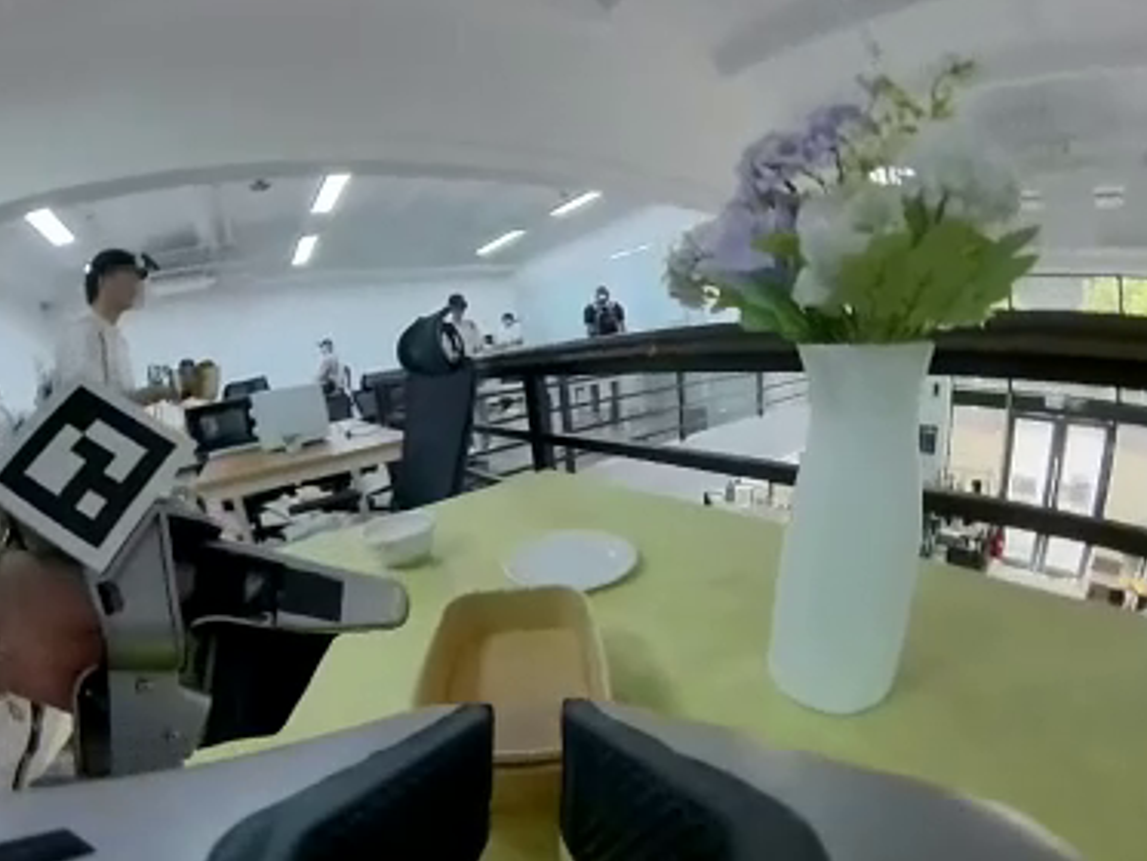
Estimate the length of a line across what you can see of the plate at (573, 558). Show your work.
True size ≈ 14.8 cm
Edge pixels: (508, 561), (638, 561)
Size in the image = 638 - 508 = 130 px
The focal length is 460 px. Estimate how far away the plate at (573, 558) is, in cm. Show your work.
Depth = focal length × true size / size in the image = 460 × 14.8 / 130 = 52.4 cm
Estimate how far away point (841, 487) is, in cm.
24.2
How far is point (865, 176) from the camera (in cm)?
15.9
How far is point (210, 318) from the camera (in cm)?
425.9
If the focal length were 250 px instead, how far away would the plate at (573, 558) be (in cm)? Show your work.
Depth = focal length × true size / size in the image = 250 × 14.8 / 130 = 28.5 cm
